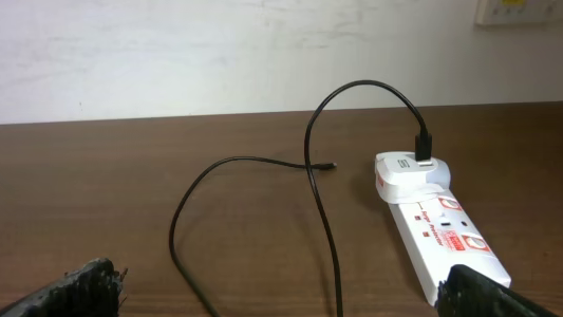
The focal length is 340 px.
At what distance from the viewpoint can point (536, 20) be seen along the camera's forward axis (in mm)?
543

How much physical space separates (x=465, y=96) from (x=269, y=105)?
1.183ft

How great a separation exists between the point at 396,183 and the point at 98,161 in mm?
423

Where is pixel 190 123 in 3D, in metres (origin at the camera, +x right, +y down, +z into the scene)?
(-0.163, -0.064, 0.614)

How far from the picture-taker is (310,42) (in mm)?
576

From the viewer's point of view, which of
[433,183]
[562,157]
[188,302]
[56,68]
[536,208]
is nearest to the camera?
[188,302]

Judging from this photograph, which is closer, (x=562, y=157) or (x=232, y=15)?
(x=562, y=157)

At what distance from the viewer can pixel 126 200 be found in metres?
0.422

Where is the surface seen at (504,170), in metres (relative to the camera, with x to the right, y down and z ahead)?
(0.289, 0.016, 0.440)

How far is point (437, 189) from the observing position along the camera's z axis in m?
0.345

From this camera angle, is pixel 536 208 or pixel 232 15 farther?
pixel 232 15

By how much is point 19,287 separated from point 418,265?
0.360 meters

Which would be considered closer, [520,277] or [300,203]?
[520,277]

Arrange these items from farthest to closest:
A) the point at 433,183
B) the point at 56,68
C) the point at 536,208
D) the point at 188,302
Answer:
the point at 56,68
the point at 536,208
the point at 433,183
the point at 188,302

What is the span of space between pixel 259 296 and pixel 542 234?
288 millimetres

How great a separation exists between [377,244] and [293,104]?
0.354 m

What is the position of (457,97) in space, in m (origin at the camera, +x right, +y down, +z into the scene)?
(0.325, -0.112, 0.626)

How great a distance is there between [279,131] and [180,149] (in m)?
0.161

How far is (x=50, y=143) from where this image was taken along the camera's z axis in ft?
1.870

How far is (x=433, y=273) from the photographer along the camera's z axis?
27.8 cm

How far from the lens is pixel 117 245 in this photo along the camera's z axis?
35.4cm

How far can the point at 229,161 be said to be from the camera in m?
0.492

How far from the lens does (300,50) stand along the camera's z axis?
582 millimetres
